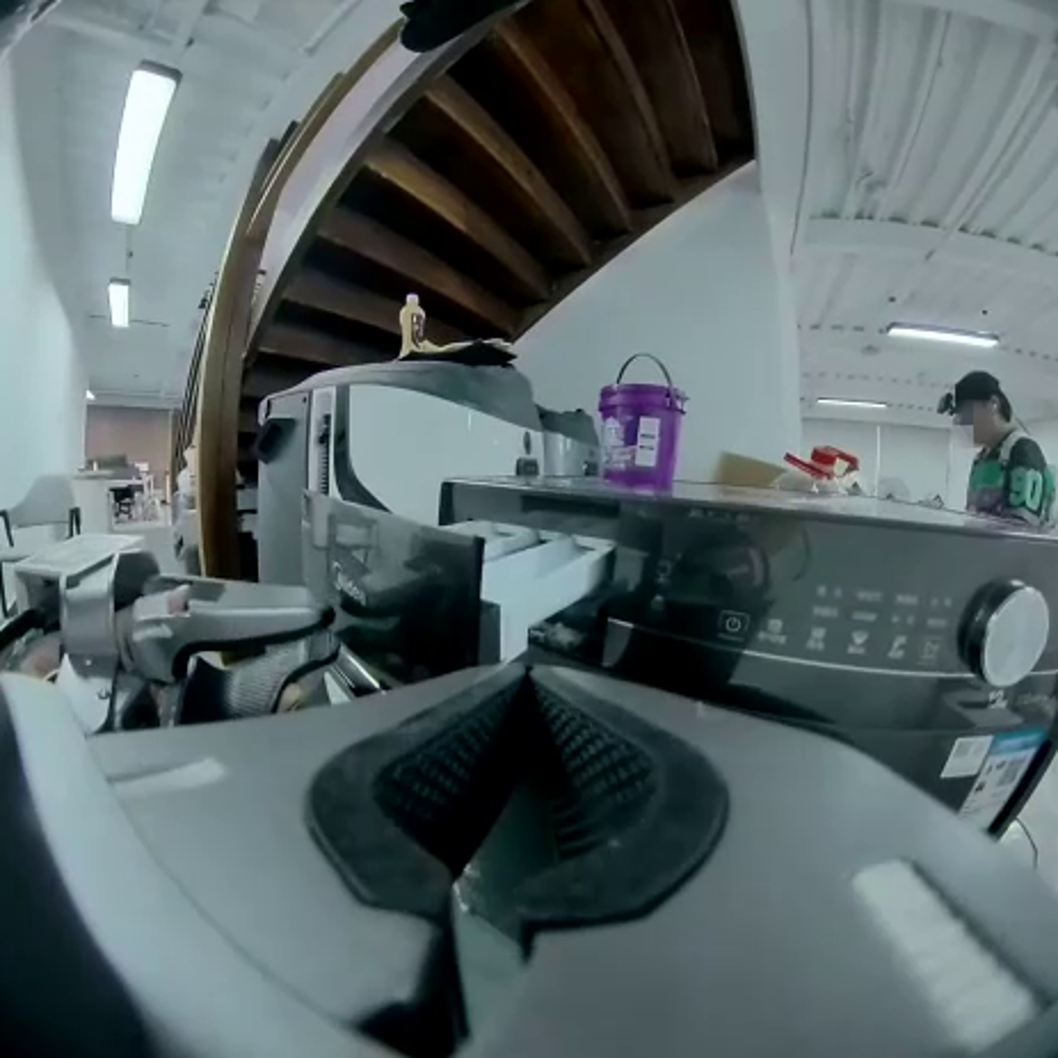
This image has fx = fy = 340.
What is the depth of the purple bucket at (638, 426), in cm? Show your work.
True span: about 14.9 cm
Edge pixels: (599, 415), (680, 427)
Span in pixels = sqrt((680 - 599)^2 + (427 - 415)^2) = 82 px
Depth = focal length * true span / span in pixels = 340 * 14.9 / 82 = 61.8 cm
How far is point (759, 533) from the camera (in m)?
0.19
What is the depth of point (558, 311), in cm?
173.8
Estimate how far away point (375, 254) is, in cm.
105.6
